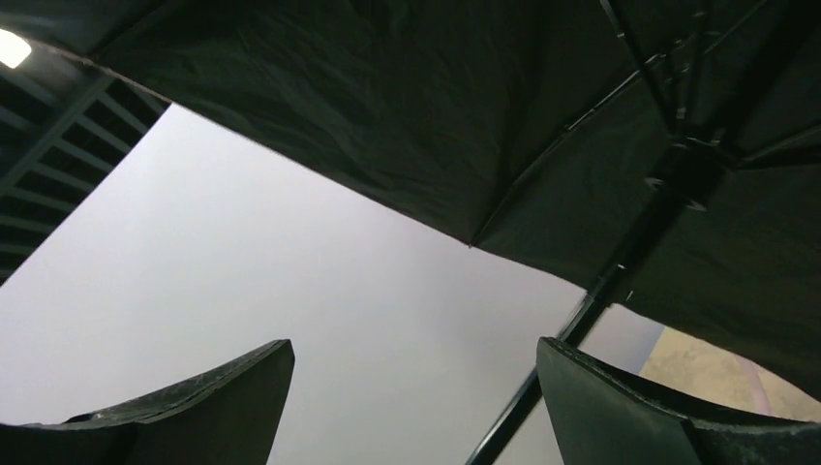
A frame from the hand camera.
How far apart are the jaw tips and the umbrella at (500, 115)? (Unit: centimetres)

Roughly 22.7 cm

